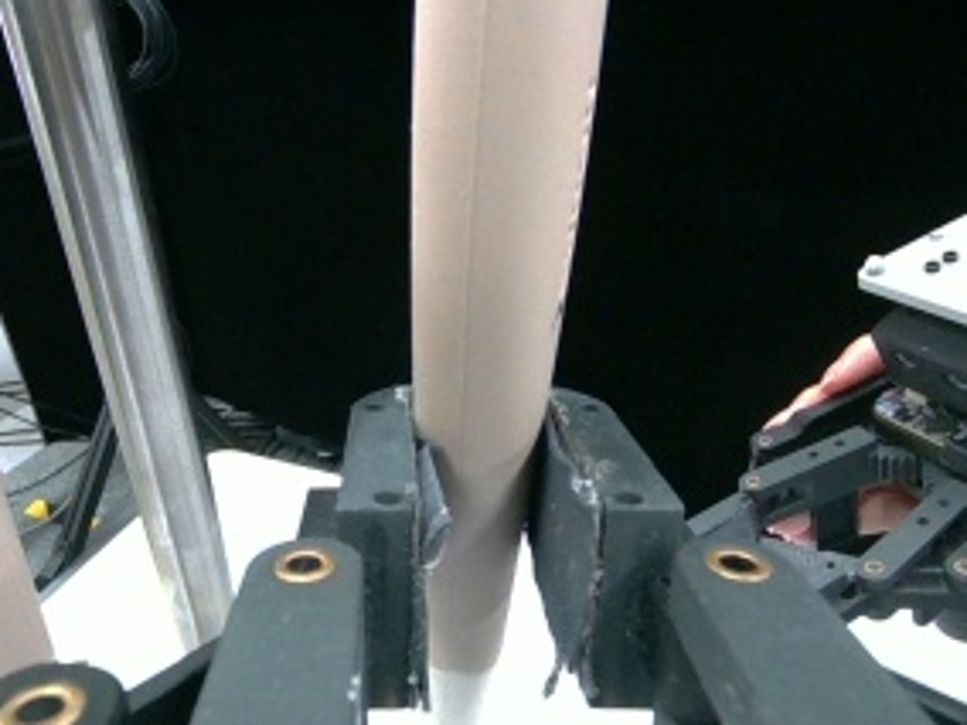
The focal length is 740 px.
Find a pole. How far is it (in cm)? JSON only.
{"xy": [103, 294], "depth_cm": 14.5}
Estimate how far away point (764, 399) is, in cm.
110.3
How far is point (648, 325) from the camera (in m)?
1.119
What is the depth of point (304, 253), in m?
1.302
